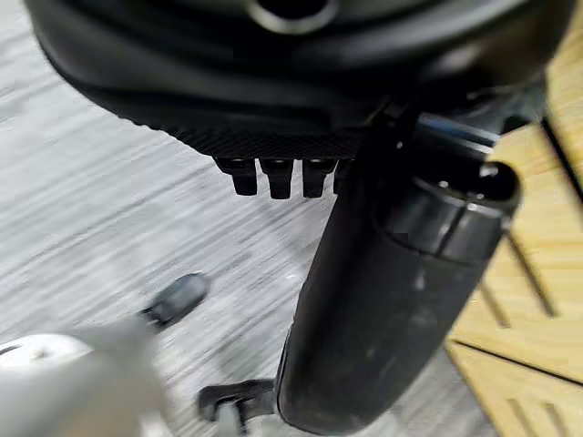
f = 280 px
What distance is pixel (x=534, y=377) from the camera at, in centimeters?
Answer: About 45.7 centimeters.
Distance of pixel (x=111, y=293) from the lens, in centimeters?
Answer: About 54.9 centimeters.
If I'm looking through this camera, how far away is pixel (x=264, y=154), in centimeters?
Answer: About 8.8 centimeters.
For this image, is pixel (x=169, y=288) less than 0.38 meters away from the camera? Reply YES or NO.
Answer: NO.
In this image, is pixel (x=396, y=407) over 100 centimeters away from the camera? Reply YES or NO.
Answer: NO.
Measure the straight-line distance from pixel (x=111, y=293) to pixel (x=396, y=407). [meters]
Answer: About 0.685 meters.
